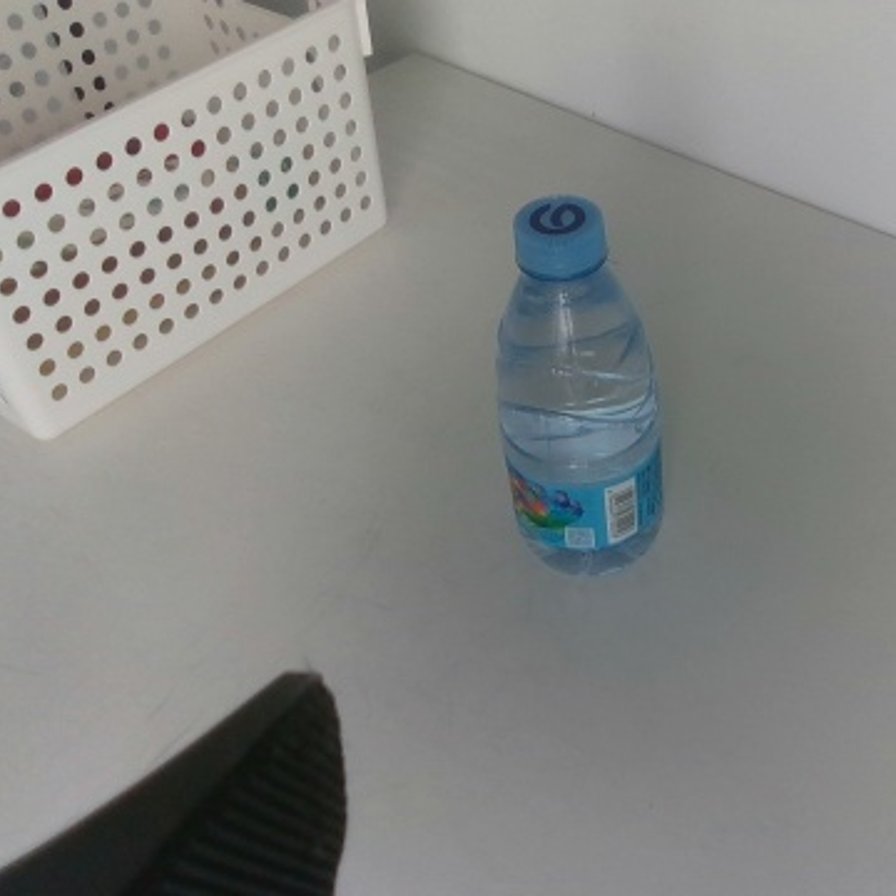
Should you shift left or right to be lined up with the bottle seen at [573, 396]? Left
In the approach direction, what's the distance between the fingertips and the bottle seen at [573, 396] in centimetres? Around 29.3 cm
